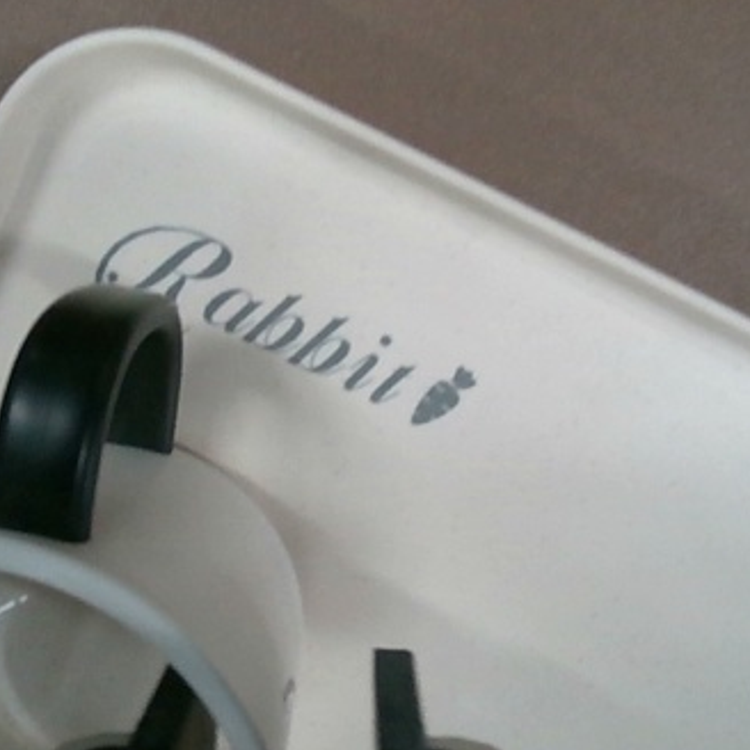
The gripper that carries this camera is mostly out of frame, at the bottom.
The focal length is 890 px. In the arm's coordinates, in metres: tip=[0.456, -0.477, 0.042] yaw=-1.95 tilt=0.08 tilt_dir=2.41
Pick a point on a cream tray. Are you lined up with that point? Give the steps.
Cream tray: pixel (705, 524)
Going straight down, the gripper lands at: (290, 731)
Error right in the image: about 0.092 m
Error up in the image: about 0.026 m
Image right, in the arm's axes = (cos(yaw), sin(yaw)) = (cos(-1.95), sin(-1.95)) = (-0.370, -0.929)
Image up, in the arm's axes = (-sin(yaw), cos(yaw)) = (0.929, -0.370)
Move = error right * image right + error up * image up = 0.092 * (-0.370, -0.929) + 0.026 * (0.929, -0.370) = (-0.010, -0.095) m
New position = tip + move = (0.456, -0.477) + (-0.010, -0.095) = (0.446, -0.572) m
Length of the move = sqrt((-0.010)^2 + (-0.095)^2) = 0.096 m
Lined up (within 0.02 m)? 0.096 >= 0.02, so no
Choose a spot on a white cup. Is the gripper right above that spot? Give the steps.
White cup: pixel (236, 561)
Going straight down, the gripper lands at: (290, 731)
Error right in the image: about -0.009 m
Error up in the image: about 0.032 m
Image right, in the arm's axes = (cos(yaw), sin(yaw)) = (cos(-1.95), sin(-1.95)) = (-0.370, -0.929)
Image up, in the arm's axes = (-sin(yaw), cos(yaw)) = (0.929, -0.370)
Move = error right * image right + error up * image up = -0.009 * (-0.370, -0.929) + 0.032 * (0.929, -0.370) = (0.033, -0.003) m
New position = tip + move = (0.456, -0.477) + (0.033, -0.003) = (0.489, -0.480) m
Length of the move = sqrt(0.033^2 + (-0.003)^2) = 0.033 m
Lined up (within 0.02 m)? 0.033 >= 0.02, so no
